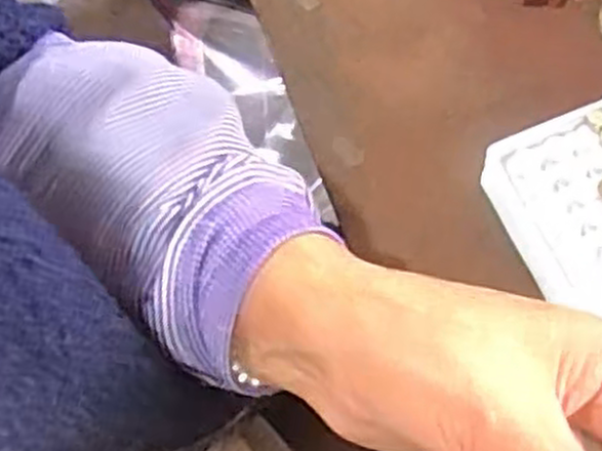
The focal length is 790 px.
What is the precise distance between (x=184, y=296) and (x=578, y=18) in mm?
249

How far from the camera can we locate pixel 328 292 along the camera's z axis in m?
0.247

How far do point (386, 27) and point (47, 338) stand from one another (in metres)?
0.239

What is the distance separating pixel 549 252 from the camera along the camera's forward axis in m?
0.318

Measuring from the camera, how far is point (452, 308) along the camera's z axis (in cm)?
23.0

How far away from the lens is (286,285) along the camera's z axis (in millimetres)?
255

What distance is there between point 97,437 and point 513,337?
13.0 centimetres

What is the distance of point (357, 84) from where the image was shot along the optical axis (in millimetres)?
399

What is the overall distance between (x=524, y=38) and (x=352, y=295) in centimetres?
21.2

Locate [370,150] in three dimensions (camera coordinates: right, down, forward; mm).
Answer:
(36, -37, 379)

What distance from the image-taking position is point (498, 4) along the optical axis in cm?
39.6

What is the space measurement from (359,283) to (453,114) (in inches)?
6.37

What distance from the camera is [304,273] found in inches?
10.03

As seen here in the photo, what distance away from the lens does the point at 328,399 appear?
0.833 feet

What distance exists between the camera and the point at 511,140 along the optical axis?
0.335 m

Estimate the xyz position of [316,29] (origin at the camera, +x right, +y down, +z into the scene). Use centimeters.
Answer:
(1.1, -10.5, 42.0)

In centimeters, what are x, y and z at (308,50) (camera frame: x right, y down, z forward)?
(0.6, -9.2, 41.5)
